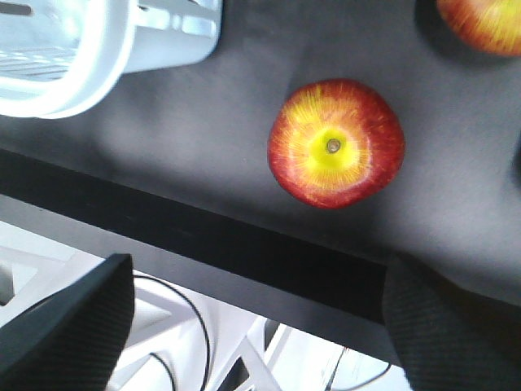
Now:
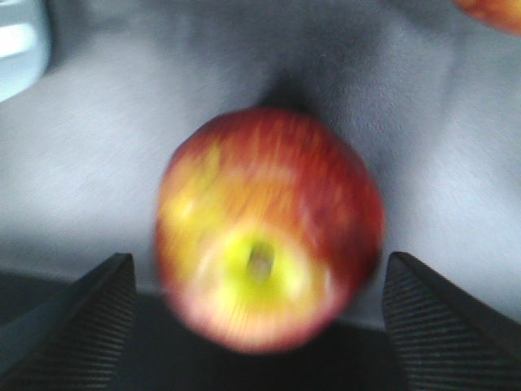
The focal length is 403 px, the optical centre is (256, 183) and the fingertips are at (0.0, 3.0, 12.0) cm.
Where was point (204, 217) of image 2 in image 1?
[308, 116]
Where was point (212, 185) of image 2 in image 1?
[314, 103]
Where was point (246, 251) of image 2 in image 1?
[326, 139]
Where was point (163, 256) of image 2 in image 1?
[281, 137]
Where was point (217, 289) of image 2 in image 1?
[307, 158]
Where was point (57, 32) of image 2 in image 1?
[222, 32]
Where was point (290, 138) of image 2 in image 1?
[359, 88]
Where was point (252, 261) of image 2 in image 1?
[329, 145]
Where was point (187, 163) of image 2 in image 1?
[301, 94]
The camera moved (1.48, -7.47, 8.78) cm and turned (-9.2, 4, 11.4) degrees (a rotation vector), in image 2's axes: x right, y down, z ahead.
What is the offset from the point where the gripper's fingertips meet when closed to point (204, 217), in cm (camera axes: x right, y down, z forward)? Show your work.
Same point in image 1: (308, 116)
Lens distortion: small
With the camera's turn undone = (308, 116) rotated by (9.2, -4, -11.4) degrees = (260, 41)
Disparity in y = 41 − 217 = -176 px
Pixels from centre = 41 − 183 = -142 px
Depth = (focal length × move down − pixels from centre × move ahead) / disparity = (403 × (-7.47) − (-142) × 8.78) / (-176) = (-3010.41 − (-1246.76)) / (-176) = -1763.65 / (-176) = 10.0 cm
Right of the camera = (x − centre x) × depth / focal length = (204 − 256) × 10.0 / 403 = -1.3 cm
Down from the camera = (y − centre y) × depth / focal length = (217 − 183) × 10.0 / 403 = 0.8 cm
From the fingertips = (right, down, depth) − fingertips = (-1.3, 0.8, 10.0) − (0.0, 3.0, 12.0) = (-1.3, -2.2, -2.0) cm
Would the fingertips close on that exact spot? no
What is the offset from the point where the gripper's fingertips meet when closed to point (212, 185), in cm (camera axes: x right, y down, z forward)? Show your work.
Same point in image 1: (314, 103)
Lens distortion: small
With the camera's turn undone = (314, 103) rotated by (9.2, -4, -11.4) degrees = (264, 26)
Disparity in y = 26 − 185 = -159 px
Pixels from centre = 26 − 183 = -157 px
Depth = (focal length × move down − pixels from centre × move ahead) / disparity = (403 × (-7.47) − (-157) × 8.78) / (-159) = (-3010.41 − (-1378.46)) / (-159) = -1631.95 / (-159) = 10.3 cm
Right of the camera = (x − centre x) × depth / focal length = (212 − 256) × 10.3 / 403 = -1.1 cm
Down from the camera = (y − centre y) × depth / focal length = (185 − 183) × 10.3 / 403 = 0.1 cm
From the fingertips = (right, down, depth) − fingertips = (-1.1, 0.1, 10.3) − (0.0, 3.0, 12.0) = (-1.1, -2.9, -1.7) cm
Would the fingertips close on that exact spot? no
